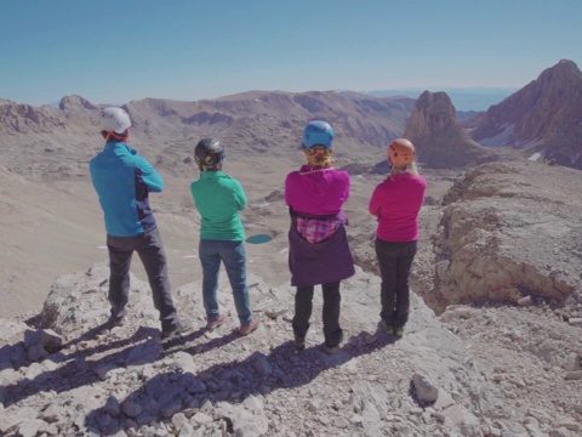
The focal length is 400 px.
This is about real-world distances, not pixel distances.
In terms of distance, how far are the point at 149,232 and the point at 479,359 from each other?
17.8ft

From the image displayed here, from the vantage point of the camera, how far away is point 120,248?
4.86 m

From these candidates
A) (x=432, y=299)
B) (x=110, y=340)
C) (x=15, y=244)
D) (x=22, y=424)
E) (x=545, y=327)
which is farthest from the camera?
(x=15, y=244)

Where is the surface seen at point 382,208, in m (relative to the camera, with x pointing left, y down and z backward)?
(-1.16, -0.13, -5.07)

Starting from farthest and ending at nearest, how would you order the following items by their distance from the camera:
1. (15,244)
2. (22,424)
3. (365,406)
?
(15,244) > (365,406) > (22,424)

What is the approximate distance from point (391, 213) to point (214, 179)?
2.22 meters

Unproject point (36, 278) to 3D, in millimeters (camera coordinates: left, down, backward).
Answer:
(13380, 3161, -21104)

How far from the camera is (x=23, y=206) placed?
34124 millimetres

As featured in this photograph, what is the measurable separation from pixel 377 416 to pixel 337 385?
0.53 meters

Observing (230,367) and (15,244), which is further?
(15,244)

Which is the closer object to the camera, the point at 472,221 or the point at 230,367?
the point at 230,367

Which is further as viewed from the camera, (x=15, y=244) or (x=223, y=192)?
(x=15, y=244)

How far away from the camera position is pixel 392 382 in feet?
15.3

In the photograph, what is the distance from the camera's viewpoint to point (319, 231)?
14.7 feet

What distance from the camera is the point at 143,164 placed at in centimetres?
467

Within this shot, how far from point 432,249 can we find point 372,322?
958 centimetres

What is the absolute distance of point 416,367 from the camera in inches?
197

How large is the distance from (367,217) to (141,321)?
50.3 metres

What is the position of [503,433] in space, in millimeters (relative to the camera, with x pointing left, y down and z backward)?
(-2386, 2412, -4503)

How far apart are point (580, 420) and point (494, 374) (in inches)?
43.7

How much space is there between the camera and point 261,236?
5874cm

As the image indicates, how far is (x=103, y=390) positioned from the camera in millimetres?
3968

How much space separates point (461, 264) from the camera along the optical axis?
11592mm
